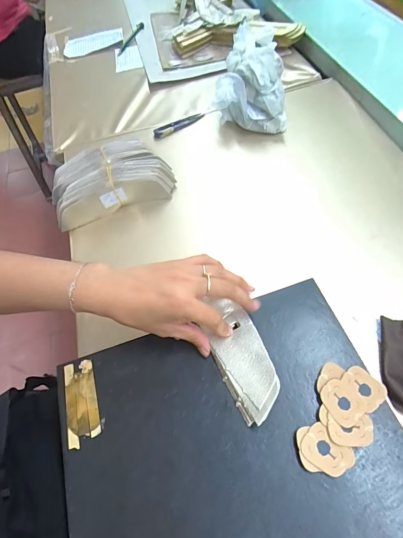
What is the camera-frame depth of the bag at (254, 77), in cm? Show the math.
Opposite edges: (247, 23), (247, 130)
Actual span across the line of sight ≈ 18.4 cm
Span in pixels = 130 - 23 = 107 px
Focal length ≈ 310 px
Distance = focal length × actual span / span in pixels = 310 × 18.4 / 107 = 53.3 cm
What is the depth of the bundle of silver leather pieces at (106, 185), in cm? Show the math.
Opposite edges: (52, 203), (169, 166)
Actual span across the line of sight ≈ 18.7 cm
Span in pixels = √((169 - 52)² + (203 - 166)²) = 123 px
Distance = focal length × actual span / span in pixels = 310 × 18.7 / 123 = 47.1 cm
